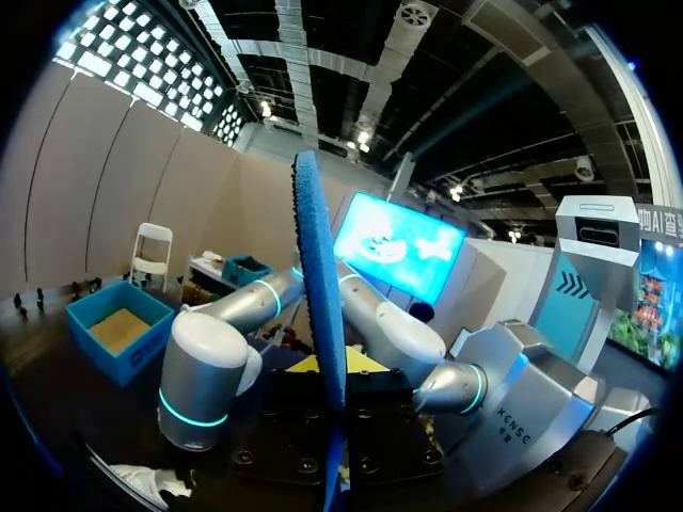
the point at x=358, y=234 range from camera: 200 centimeters
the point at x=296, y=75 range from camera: 397 centimeters
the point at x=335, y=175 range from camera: 780 centimeters
